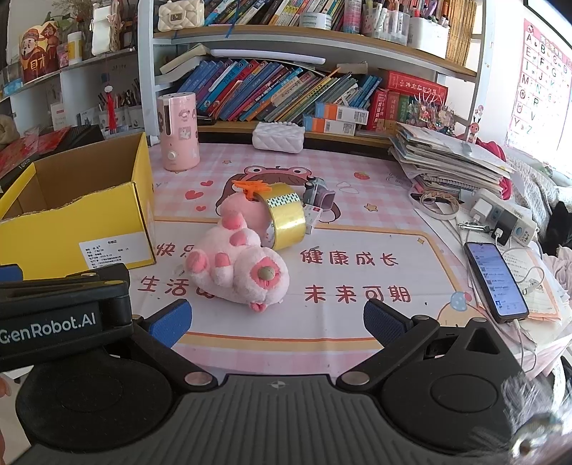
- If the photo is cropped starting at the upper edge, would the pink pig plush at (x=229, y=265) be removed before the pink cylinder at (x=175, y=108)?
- no
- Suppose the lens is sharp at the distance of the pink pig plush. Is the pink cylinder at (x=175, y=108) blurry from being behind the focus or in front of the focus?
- behind the focus
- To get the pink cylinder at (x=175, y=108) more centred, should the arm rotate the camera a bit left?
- yes
